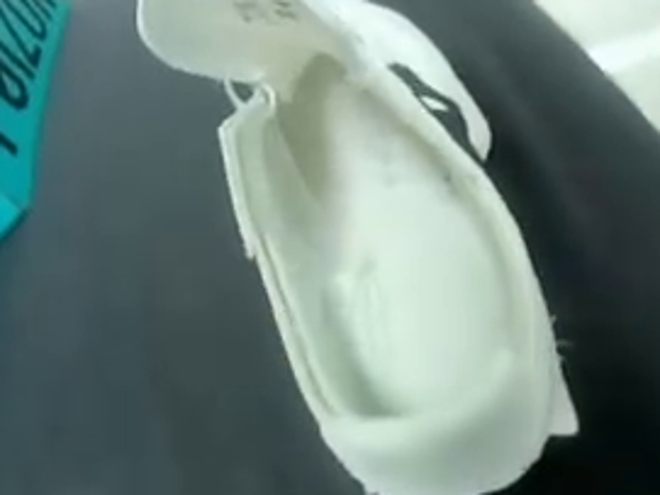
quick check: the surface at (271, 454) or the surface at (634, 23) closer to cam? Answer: The surface at (271, 454)
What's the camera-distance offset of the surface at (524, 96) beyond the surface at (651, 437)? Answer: 0.097 m
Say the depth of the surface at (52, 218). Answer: 0.388 m
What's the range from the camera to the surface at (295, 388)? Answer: 0.242 m
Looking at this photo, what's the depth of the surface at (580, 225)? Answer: 0.223 m
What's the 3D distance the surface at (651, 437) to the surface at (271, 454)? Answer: 0.174 m
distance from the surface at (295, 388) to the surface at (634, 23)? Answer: 1.474 m
